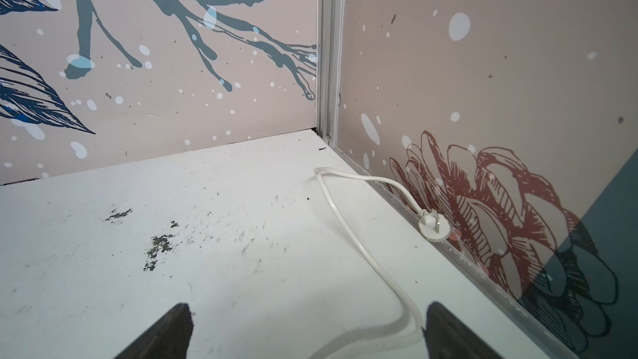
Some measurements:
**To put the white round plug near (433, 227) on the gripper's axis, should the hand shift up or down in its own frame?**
down

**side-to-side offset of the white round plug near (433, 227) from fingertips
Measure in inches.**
right: 5.7

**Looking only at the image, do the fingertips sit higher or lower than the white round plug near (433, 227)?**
lower

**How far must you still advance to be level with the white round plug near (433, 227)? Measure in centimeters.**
15.2

